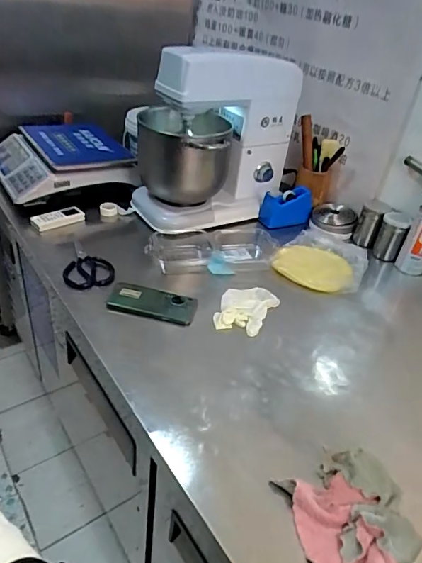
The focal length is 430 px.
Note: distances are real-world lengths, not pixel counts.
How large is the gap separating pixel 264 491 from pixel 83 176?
0.81m

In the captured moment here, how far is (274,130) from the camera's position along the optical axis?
1.10 meters

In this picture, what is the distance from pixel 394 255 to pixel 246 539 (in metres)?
0.76

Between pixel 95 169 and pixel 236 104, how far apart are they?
1.237 feet

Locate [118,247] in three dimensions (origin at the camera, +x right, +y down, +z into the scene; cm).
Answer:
(-22.1, -8.0, 102.8)

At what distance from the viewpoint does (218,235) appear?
1.06 metres

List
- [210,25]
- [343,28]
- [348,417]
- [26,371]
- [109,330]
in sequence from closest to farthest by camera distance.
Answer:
1. [348,417]
2. [109,330]
3. [343,28]
4. [210,25]
5. [26,371]

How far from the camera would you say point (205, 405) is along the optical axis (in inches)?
25.91

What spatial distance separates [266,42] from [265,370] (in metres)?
0.97

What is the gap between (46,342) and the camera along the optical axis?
1229 mm

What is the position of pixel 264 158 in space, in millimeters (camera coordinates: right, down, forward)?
(141, -325, 1138)

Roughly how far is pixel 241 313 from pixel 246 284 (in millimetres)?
134

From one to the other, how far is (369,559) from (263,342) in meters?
0.37

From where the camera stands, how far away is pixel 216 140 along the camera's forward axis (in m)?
0.94

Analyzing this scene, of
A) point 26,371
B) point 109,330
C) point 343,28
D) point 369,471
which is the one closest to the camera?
point 369,471

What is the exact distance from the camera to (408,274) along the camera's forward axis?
1.04m

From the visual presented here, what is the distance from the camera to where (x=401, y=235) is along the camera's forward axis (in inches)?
40.40

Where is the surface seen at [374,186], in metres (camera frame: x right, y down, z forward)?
(0.441, -0.254, 1.159)

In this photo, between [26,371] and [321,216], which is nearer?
[321,216]

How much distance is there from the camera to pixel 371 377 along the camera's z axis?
2.603ft

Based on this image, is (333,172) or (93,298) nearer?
(93,298)

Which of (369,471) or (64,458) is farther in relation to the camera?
(64,458)

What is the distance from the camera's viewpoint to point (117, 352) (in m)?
0.74
